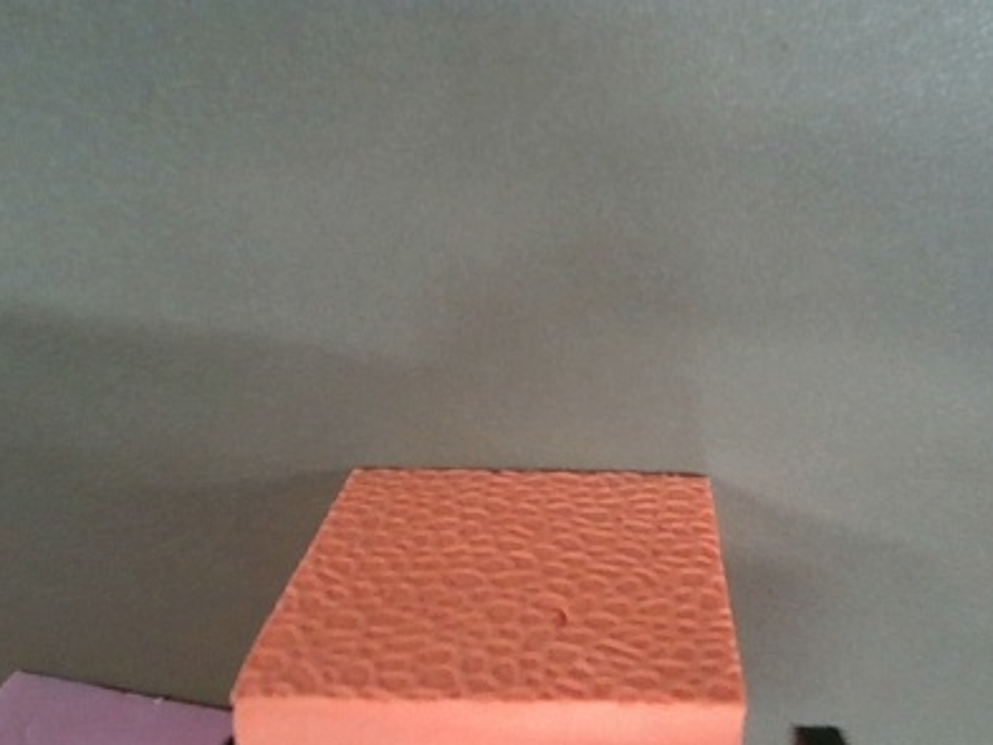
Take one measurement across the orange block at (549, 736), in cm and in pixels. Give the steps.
Real span: about 5.8 cm
Endpoints: (236, 736), (739, 736)
Apparent span = 739 - 236 = 503 px
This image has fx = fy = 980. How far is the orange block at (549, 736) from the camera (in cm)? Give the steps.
Depth = focal length * real span / apparent span = 980 * 5.8 / 503 = 11.3 cm
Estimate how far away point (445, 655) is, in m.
0.118
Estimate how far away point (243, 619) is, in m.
0.176
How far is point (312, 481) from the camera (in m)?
0.165
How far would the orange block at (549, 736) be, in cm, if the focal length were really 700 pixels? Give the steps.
Depth = focal length * real span / apparent span = 700 * 5.8 / 503 = 8.1 cm
